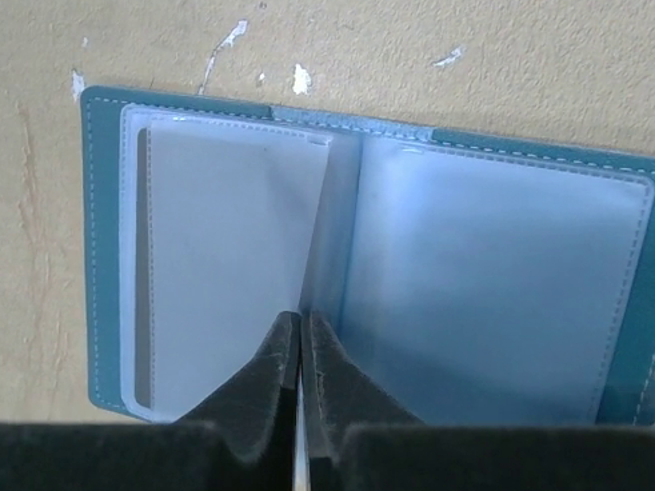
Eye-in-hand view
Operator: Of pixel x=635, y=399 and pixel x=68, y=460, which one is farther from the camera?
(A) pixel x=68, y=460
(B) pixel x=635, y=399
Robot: (B) pixel x=635, y=399
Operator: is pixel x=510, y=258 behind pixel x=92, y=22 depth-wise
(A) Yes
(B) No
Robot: (B) No
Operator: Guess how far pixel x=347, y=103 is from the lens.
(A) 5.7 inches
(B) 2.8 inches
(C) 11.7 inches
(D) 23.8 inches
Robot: (A) 5.7 inches
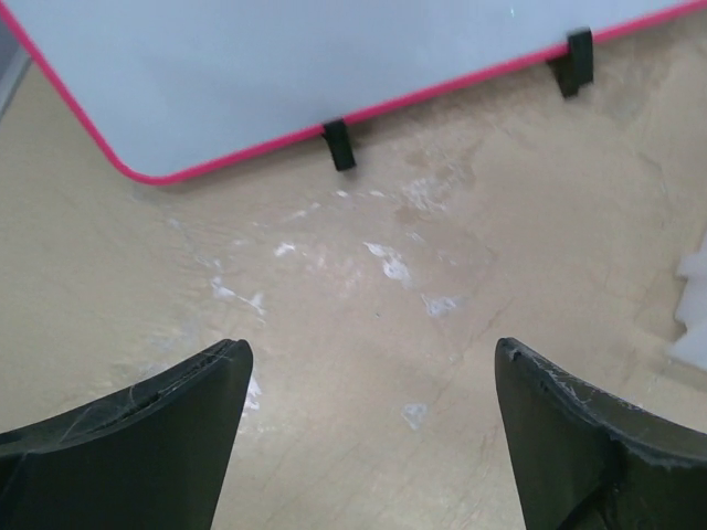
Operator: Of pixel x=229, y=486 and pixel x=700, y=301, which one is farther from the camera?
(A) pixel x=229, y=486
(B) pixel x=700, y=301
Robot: (A) pixel x=229, y=486
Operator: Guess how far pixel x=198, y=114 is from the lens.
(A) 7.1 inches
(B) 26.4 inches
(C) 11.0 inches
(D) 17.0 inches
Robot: (C) 11.0 inches
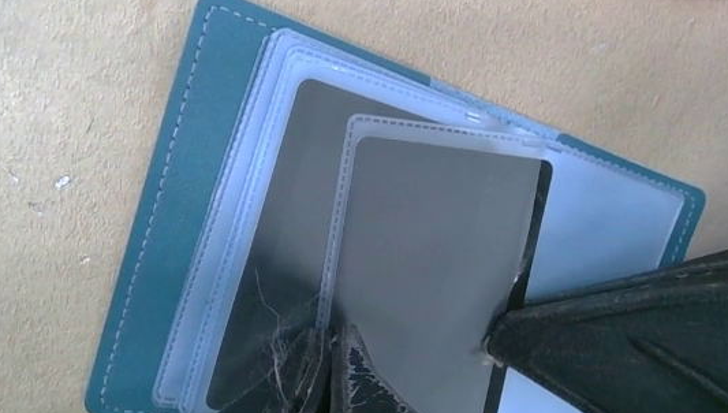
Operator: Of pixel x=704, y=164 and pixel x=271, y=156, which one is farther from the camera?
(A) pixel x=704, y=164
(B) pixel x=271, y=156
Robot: (A) pixel x=704, y=164
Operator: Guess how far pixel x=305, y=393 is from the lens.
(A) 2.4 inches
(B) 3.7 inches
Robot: (B) 3.7 inches
